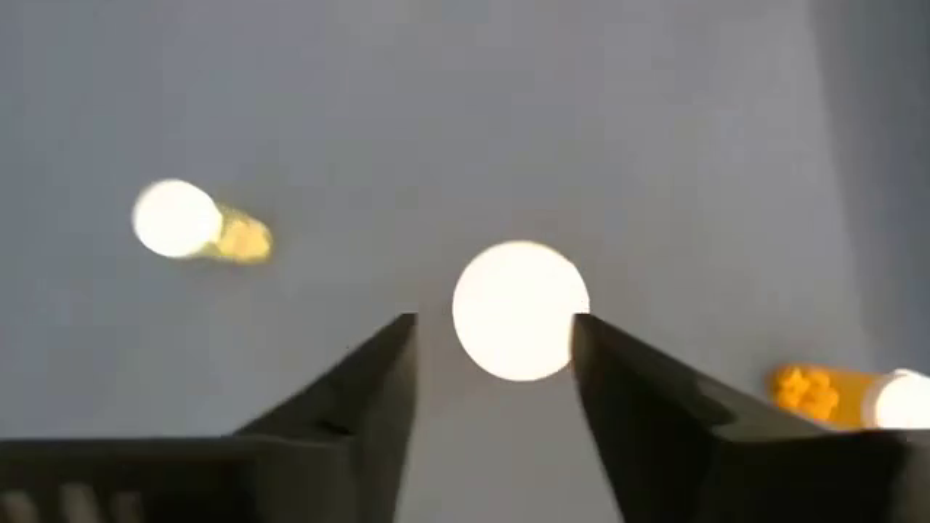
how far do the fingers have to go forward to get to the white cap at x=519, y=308 Approximately 0.037 m.
